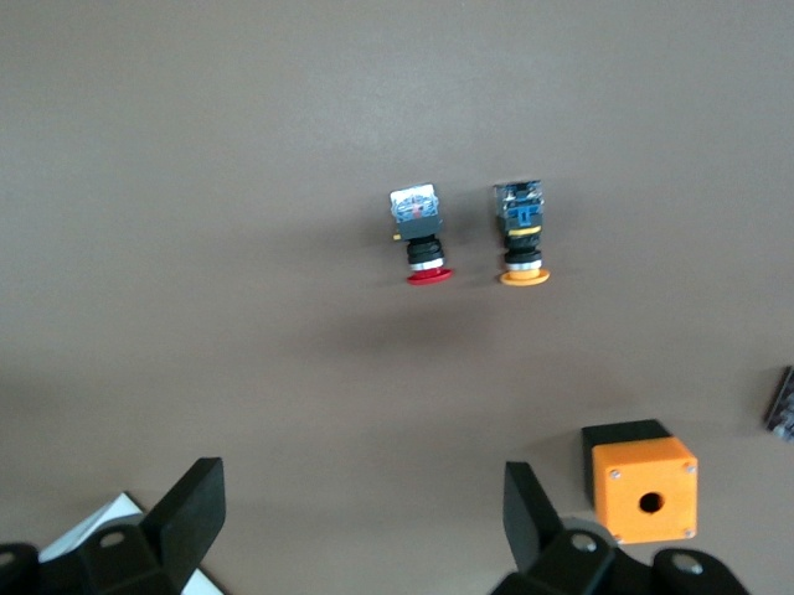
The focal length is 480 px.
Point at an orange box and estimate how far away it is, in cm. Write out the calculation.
Position in the image: (638, 476)
Endpoints: (636, 422), (647, 542)
Apparent size = √((647 - 636)² + (542 - 422)²) = 121 px
Actual size ≈ 9.9 cm
Distance = focal length · actual size / apparent size = 480 · 9.9 / 121 = 39.3 cm
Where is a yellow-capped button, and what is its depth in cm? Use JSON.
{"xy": [521, 232], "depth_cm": 36.5}
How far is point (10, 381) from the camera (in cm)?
45.7
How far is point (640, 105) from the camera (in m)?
0.369
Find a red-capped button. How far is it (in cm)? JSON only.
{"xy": [423, 234], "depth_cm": 37.4}
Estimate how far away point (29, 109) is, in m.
0.387
